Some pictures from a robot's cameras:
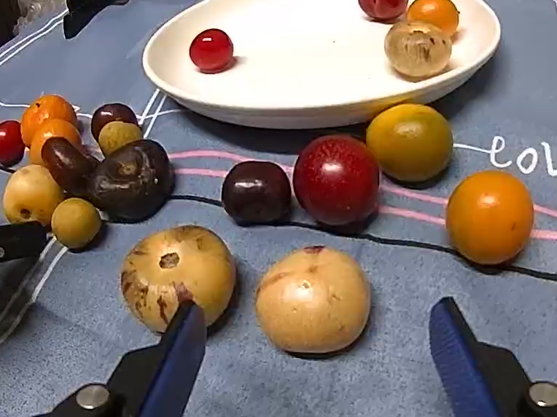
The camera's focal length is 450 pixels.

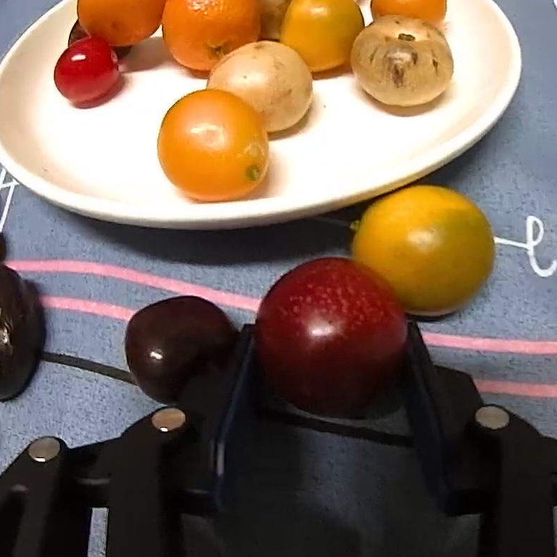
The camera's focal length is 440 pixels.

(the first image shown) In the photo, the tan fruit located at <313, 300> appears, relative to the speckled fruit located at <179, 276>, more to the right.
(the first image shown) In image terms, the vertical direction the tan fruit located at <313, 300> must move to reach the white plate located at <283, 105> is up.
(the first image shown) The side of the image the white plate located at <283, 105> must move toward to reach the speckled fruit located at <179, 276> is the left.
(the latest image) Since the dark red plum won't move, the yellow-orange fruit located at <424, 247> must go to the left in the image to meet it.
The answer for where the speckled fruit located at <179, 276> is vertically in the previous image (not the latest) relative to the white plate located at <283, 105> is down.
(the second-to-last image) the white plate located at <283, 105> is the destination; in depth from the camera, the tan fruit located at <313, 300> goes farther
